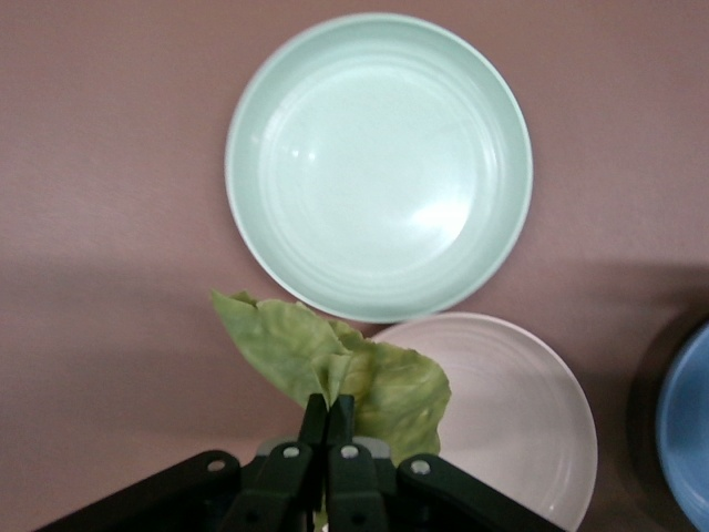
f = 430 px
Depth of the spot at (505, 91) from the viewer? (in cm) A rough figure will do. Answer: 28cm
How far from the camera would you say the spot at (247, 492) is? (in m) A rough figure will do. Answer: 0.09m
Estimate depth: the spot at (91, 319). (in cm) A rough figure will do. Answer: 30cm
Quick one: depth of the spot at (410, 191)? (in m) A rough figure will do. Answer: 0.30m
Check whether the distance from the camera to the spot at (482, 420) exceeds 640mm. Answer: No
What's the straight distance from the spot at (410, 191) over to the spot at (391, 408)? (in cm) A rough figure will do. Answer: 18cm
